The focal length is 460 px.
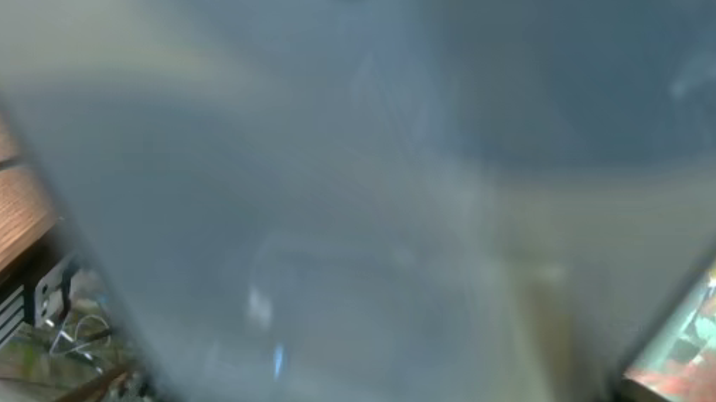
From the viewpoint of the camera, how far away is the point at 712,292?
1.048 meters

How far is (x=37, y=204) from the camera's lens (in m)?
0.364

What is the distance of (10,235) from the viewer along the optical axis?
0.349 meters

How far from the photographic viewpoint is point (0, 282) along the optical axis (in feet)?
1.165

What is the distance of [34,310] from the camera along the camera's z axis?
0.378m

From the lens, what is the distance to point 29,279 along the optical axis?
1.209 ft

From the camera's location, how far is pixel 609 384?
7.7cm

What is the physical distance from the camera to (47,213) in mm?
384

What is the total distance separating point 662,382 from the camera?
1260mm
